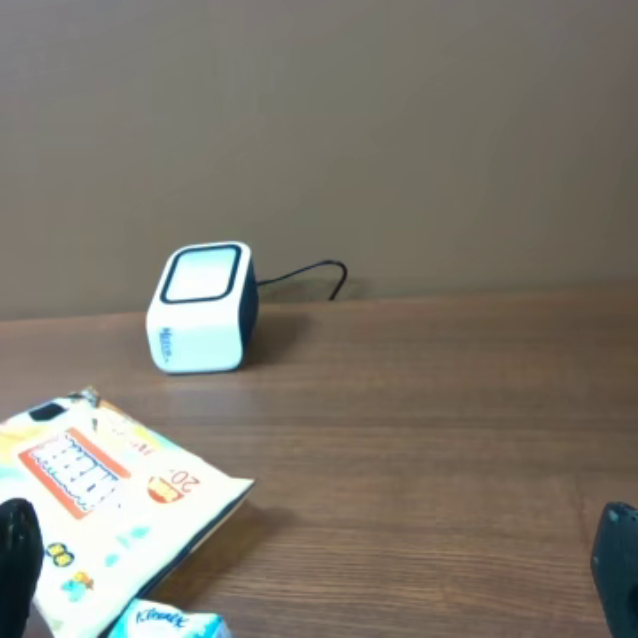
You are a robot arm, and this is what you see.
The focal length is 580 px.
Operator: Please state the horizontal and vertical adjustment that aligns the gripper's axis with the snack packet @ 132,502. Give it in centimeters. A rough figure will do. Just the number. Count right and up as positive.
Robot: -11, -17
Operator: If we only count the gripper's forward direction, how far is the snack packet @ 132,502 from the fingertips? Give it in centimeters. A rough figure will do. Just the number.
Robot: 19
